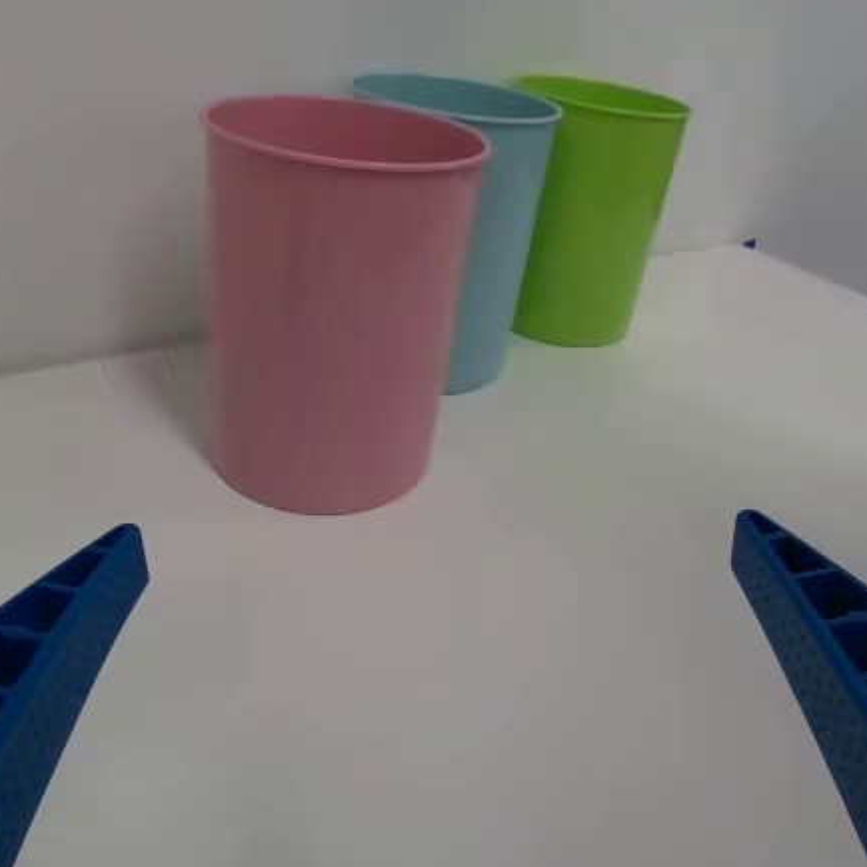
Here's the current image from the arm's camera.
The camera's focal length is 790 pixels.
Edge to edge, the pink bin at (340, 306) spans 14 cm.
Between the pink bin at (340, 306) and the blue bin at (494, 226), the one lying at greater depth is the blue bin.
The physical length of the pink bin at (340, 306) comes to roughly 27 cm.
